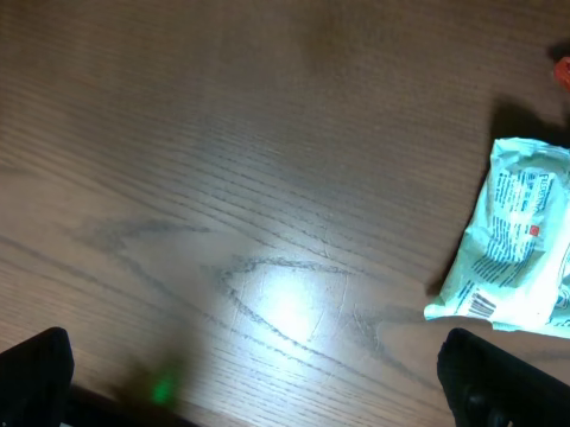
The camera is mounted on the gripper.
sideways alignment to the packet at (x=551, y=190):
Right: 15 cm
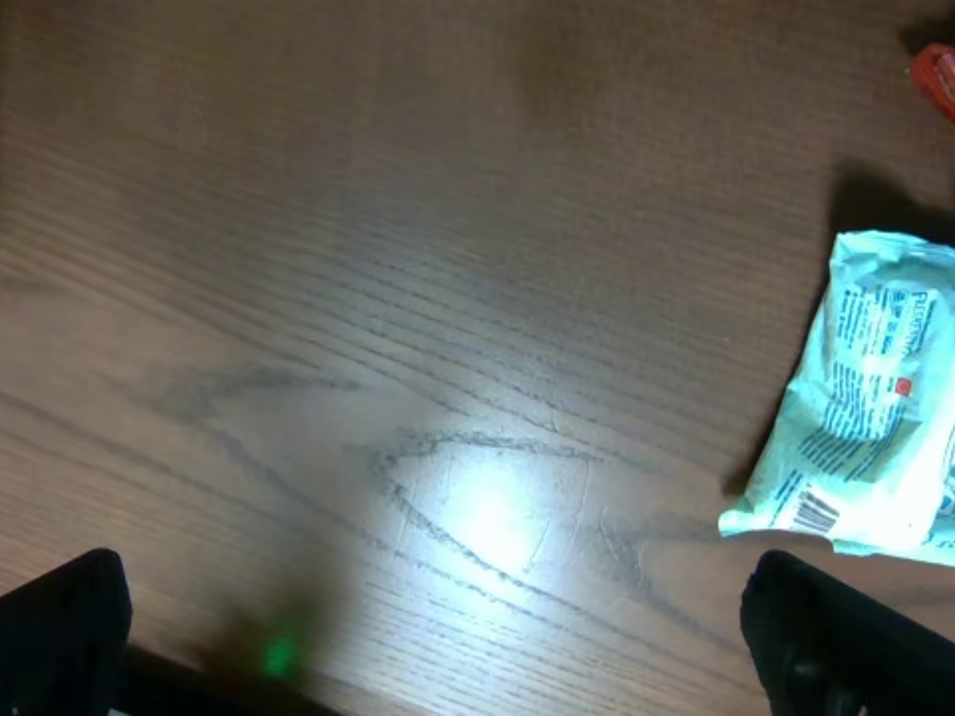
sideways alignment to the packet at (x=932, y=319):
Right: 15 cm
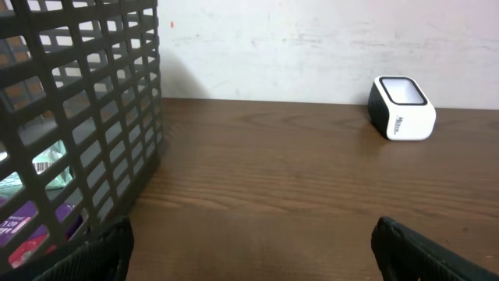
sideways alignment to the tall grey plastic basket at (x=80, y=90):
Left: 13 cm
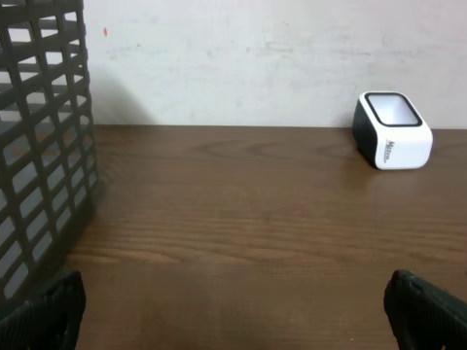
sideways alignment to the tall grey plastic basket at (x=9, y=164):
Left: 15 cm
